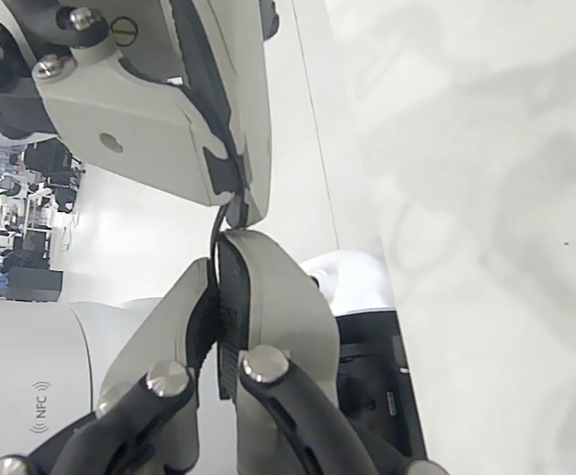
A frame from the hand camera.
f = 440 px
Depth to the surface at (481, 139), please. Use cm. Use a full sentence. The image puts the surface at (481, 139) at a depth of 25.1 cm.
Range to the surface at (73, 235)? Use cm. Use a full sentence. From the lens, the surface at (73, 235) is about 454.3 cm away.
Camera-wise, the surface at (215, 267) or the surface at (559, 230), which is closer? Use a full sentence. Between the surface at (215, 267) and the surface at (559, 230), the one that comes first in depth is the surface at (215, 267).
What's the spatial distance between the surface at (96, 267) and the surface at (559, 230)? Use cm. Use a full sentence. The vector from the surface at (96, 267) to the surface at (559, 230) has a length of 378.4 cm.
Are the camera and the surface at (73, 233) less than 1000 cm apart? True or false? True
Is it the surface at (527, 207) or the surface at (96, 267) that's closer to the camera? Use a full sentence. Of the surface at (527, 207) and the surface at (96, 267), the one in front from the camera's view is the surface at (527, 207).
